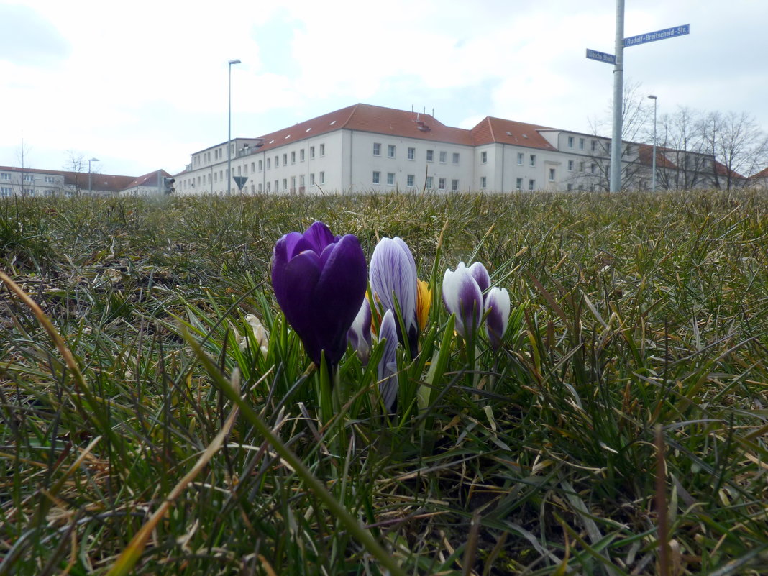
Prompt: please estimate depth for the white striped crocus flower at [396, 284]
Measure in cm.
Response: Roughly 27.6 cm

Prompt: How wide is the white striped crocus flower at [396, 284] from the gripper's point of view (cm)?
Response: Roughly 1.8 cm

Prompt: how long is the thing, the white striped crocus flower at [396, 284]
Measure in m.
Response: Roughly 0.045 m

